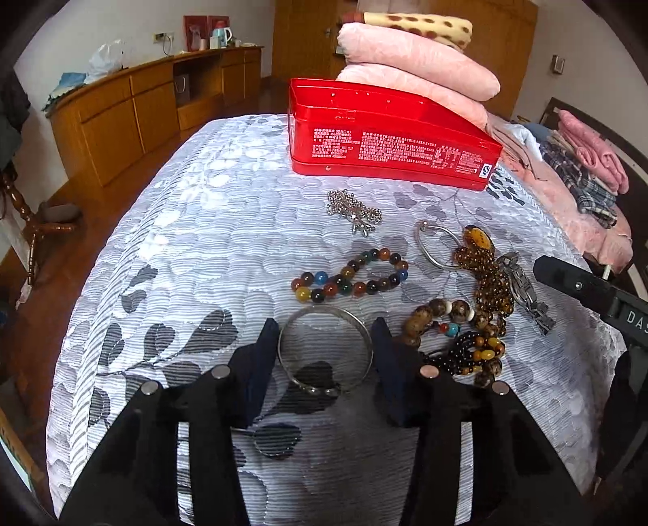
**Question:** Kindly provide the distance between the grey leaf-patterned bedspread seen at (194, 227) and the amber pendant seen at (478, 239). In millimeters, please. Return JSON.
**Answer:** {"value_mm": 232}

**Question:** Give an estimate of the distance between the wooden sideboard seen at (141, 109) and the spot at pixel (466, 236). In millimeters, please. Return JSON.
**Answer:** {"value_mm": 1709}

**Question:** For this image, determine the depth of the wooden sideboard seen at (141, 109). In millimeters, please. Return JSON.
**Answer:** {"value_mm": 955}

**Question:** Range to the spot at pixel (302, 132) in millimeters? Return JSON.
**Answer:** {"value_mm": 196}

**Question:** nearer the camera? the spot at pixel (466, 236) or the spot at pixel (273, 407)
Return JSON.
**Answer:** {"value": "spot at pixel (273, 407)"}

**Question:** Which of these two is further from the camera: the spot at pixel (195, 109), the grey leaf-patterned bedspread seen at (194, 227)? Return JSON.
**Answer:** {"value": "spot at pixel (195, 109)"}

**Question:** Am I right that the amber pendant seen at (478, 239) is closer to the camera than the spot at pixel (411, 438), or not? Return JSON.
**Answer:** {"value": false}

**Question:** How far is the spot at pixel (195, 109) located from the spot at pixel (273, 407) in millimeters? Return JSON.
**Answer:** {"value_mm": 2022}

